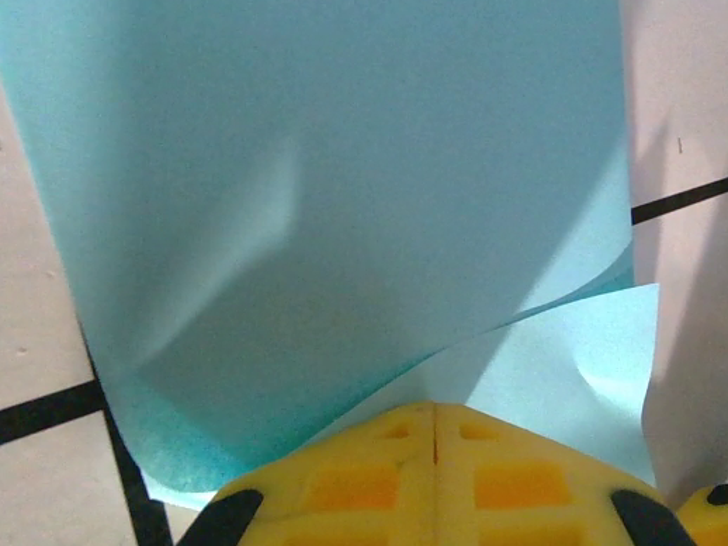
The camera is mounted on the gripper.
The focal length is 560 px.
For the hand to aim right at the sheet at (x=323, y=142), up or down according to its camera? In the camera picture, the jaws need to travel toward the sheet at (x=323, y=142) by going up.
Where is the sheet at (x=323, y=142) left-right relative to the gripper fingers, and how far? Measured sideways from the fingers, the position of the sheet at (x=323, y=142) is 15 millimetres left.
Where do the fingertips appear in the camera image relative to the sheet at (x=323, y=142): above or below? The fingertips appear below the sheet at (x=323, y=142) in the camera image.
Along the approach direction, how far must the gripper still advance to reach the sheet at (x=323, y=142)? The sheet at (x=323, y=142) lies ahead of the gripper tips, along the gripper axis, by 8 millimetres.
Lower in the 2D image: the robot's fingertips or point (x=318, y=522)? Point (x=318, y=522) is lower in the 2D image.
